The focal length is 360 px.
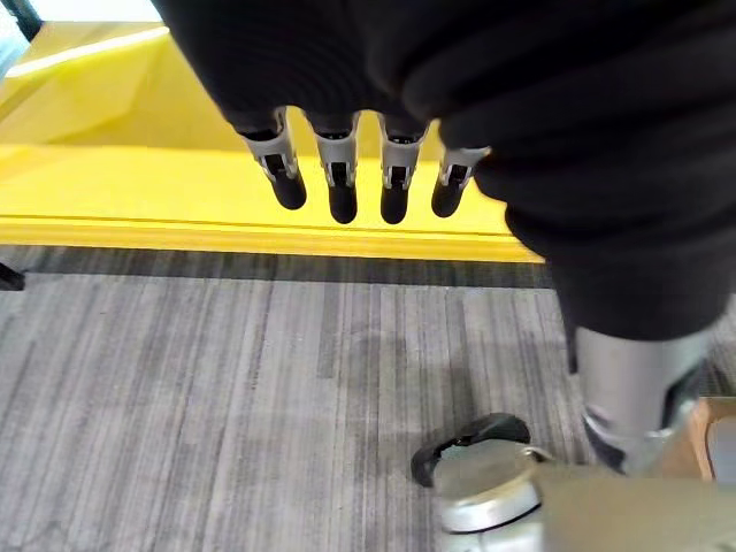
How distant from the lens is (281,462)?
550 millimetres

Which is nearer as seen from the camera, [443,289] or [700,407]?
[700,407]

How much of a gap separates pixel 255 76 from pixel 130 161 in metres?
0.568

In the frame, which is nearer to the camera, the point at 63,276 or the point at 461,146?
the point at 461,146

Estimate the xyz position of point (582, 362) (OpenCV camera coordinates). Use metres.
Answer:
(0.053, 0.017, 0.094)

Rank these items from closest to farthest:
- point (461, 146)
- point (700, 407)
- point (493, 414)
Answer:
point (461, 146) < point (700, 407) < point (493, 414)

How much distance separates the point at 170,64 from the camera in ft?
1.967

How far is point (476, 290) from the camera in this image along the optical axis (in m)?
0.667

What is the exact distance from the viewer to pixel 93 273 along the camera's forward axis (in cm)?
67.0

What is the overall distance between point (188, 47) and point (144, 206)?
505 mm

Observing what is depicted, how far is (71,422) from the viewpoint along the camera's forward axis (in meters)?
0.566

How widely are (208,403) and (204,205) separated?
31.2cm

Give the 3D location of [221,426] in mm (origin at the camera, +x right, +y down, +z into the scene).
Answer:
(-244, 202, 569)

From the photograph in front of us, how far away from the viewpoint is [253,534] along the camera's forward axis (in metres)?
0.513

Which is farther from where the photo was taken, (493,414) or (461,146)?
(493,414)

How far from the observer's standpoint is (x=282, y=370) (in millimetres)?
603

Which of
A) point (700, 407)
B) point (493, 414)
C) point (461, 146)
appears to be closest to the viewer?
point (461, 146)

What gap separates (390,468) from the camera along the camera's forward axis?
0.548 metres

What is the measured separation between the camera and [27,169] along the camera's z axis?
495mm

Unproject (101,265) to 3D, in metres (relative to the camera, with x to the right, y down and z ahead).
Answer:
(-0.515, -0.061, 0.678)

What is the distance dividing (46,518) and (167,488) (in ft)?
0.560

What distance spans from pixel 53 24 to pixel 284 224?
653mm

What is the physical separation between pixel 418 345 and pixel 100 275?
1.956 feet
